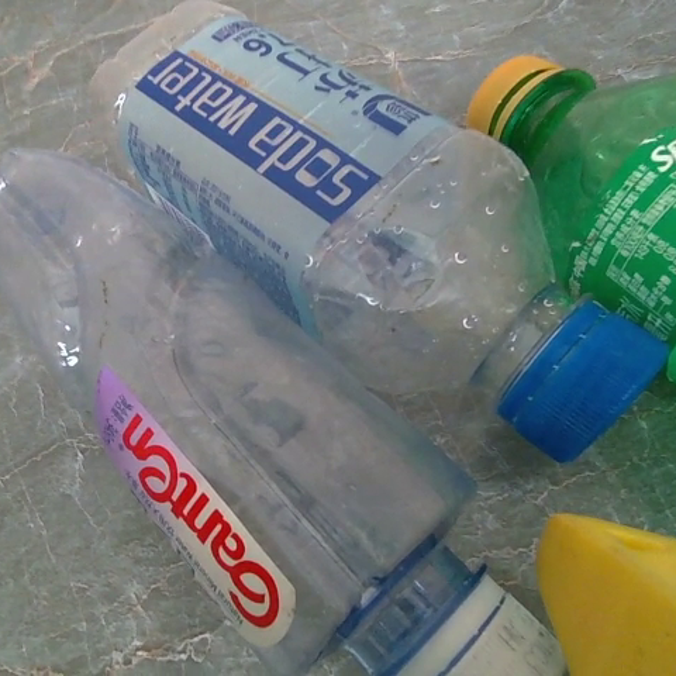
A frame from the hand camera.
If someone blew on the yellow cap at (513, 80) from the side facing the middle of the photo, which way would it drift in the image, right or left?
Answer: right
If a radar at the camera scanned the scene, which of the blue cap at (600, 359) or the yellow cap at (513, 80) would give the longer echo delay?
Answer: the yellow cap
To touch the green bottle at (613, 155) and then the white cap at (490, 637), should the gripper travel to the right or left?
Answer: left
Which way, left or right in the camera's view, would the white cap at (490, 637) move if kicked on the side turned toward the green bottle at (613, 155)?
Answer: left
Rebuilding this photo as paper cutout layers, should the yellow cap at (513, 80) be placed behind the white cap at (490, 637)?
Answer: yes
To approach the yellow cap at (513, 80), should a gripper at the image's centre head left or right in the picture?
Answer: right
